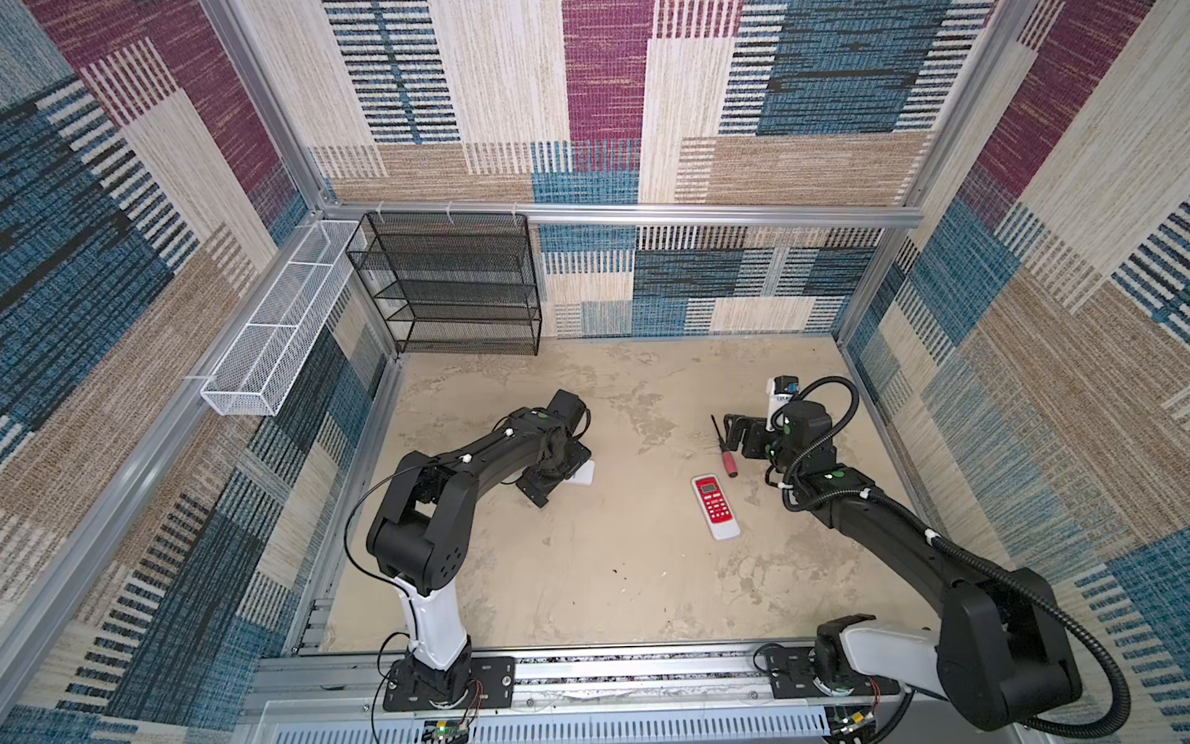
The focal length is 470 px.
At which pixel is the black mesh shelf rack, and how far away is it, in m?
(442, 283), 1.125 m
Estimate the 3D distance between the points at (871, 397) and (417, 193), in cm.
114.0
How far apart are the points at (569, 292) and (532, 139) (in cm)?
37.2
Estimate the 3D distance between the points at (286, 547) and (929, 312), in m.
1.302
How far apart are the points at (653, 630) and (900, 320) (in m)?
0.838
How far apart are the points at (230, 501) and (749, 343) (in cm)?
112.4
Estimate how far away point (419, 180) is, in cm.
92.5
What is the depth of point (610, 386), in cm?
114.1
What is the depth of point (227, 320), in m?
0.721
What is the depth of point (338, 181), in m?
0.923
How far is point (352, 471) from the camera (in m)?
1.058
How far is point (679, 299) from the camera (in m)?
1.186
